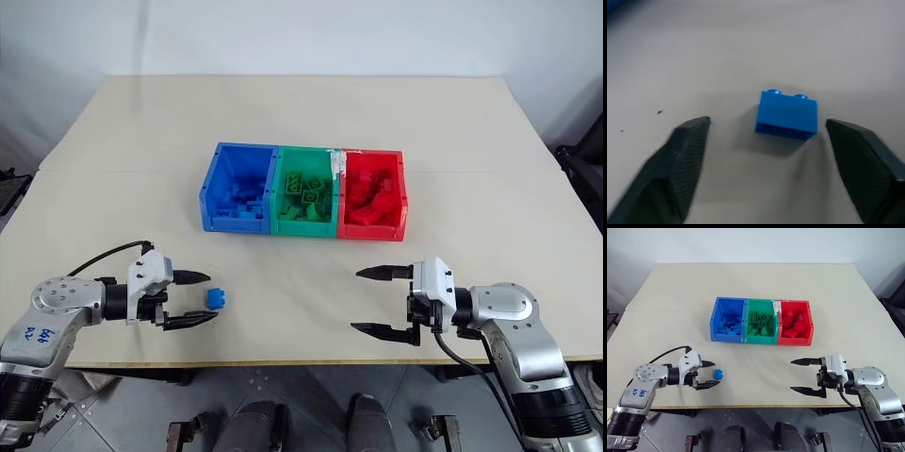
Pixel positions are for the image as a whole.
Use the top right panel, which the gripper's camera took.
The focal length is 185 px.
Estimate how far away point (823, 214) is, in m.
0.087
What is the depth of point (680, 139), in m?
0.068
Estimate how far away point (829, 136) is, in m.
0.107
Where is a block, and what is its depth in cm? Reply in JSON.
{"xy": [787, 115], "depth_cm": 9.4}
